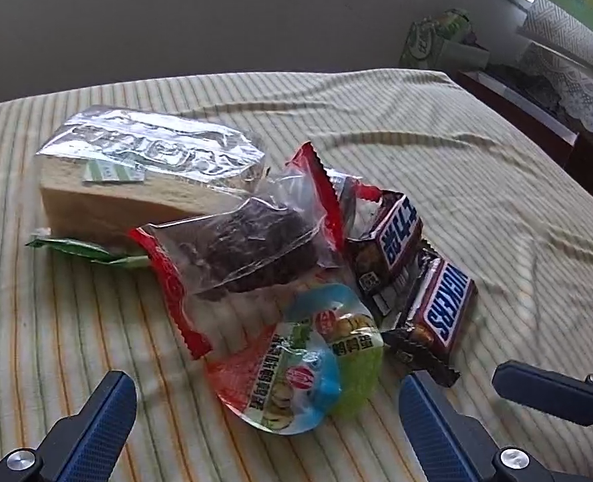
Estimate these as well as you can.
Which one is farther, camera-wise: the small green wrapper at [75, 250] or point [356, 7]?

point [356, 7]

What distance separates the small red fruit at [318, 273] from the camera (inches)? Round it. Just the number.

not in the image

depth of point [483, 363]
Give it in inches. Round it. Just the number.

7

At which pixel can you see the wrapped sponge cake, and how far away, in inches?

[141, 175], 7 inches

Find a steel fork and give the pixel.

not in this picture

